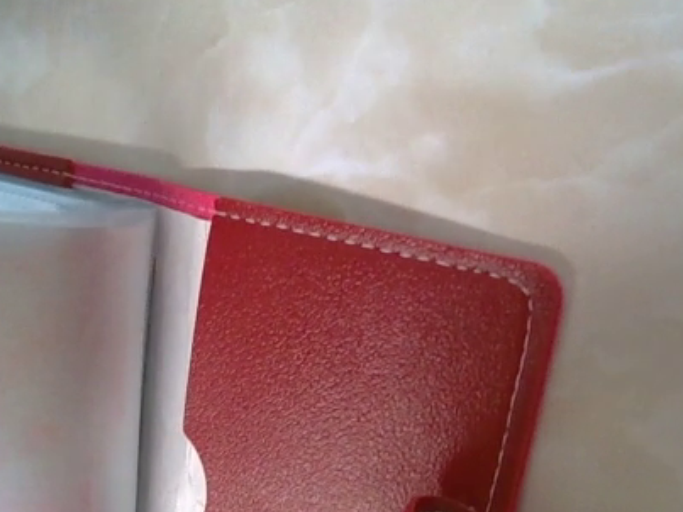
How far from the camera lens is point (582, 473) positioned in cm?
8.9

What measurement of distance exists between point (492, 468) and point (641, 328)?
0.098ft

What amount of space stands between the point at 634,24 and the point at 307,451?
0.081 meters

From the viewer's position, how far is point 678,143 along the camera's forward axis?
0.268 ft

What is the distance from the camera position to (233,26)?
120 mm

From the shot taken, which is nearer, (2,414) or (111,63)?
(2,414)

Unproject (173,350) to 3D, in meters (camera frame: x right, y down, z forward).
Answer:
(-0.031, 0.018, 0.126)

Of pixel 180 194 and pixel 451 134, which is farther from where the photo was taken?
pixel 180 194

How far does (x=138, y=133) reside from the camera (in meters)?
0.134

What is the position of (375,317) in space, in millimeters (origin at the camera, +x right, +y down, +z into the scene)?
(5, 10, 103)

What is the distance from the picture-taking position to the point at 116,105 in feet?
0.451

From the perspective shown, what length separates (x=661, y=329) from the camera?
3.27 inches

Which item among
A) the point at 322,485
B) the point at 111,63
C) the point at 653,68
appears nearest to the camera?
the point at 653,68

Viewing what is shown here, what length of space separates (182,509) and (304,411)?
38mm

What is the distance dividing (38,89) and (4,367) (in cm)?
6.5

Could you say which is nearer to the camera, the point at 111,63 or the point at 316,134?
the point at 316,134

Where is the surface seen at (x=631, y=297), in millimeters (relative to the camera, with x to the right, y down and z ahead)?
(39, 5, 85)

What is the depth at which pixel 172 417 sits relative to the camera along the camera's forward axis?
128 millimetres

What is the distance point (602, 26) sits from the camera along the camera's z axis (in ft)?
0.284

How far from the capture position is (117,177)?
134 millimetres

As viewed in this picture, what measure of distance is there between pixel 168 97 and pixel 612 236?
0.277 ft

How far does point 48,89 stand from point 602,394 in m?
0.125

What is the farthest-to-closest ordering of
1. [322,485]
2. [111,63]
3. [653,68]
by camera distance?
1. [111,63]
2. [322,485]
3. [653,68]
